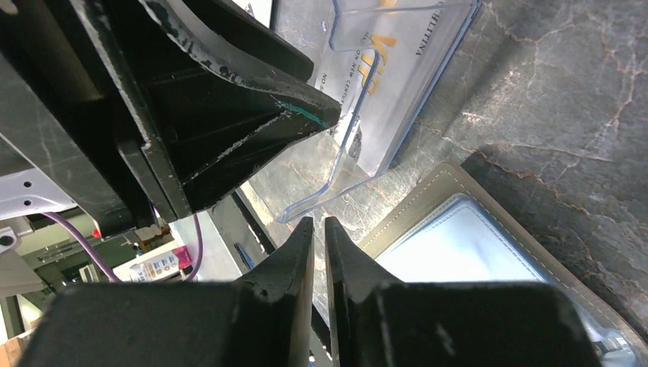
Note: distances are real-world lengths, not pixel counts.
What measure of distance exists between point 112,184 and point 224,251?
419mm

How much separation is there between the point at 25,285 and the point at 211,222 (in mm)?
669

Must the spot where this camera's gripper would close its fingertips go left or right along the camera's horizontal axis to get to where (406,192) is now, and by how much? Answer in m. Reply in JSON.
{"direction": "right", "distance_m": 0.042}

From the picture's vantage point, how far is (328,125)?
14.8cm

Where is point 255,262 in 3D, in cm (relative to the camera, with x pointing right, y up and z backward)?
(-8.0, -9.3, -39.4)

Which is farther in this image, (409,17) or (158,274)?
(158,274)

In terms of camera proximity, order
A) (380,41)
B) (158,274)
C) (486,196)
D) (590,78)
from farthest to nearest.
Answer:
(158,274) → (380,41) → (486,196) → (590,78)

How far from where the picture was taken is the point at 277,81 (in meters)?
0.11

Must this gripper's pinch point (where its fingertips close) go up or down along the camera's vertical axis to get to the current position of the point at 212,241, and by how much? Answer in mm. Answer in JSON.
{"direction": "down", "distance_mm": 73}

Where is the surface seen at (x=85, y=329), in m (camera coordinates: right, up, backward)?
(-0.022, -0.014, -0.031)

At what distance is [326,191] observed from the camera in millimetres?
220

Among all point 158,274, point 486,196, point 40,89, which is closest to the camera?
point 40,89

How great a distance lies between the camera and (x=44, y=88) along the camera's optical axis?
6.9cm

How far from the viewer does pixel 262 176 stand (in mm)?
296

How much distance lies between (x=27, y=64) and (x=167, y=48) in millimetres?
27

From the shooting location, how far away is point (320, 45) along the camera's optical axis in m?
0.17

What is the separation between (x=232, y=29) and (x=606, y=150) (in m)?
0.13

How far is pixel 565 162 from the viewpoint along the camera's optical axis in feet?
0.34

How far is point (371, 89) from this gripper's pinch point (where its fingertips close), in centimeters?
6.6

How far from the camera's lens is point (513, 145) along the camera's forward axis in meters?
0.11

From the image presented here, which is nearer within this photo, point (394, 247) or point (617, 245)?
point (617, 245)

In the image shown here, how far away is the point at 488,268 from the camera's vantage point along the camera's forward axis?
120 mm

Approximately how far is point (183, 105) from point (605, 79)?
0.12 meters

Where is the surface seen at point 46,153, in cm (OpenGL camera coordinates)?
(-6.2, 0.7, -7.4)

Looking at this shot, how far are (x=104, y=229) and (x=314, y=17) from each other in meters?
0.14

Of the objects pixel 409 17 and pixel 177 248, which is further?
pixel 177 248

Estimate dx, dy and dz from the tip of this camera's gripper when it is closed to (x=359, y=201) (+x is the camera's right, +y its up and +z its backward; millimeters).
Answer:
(23, 7, -45)
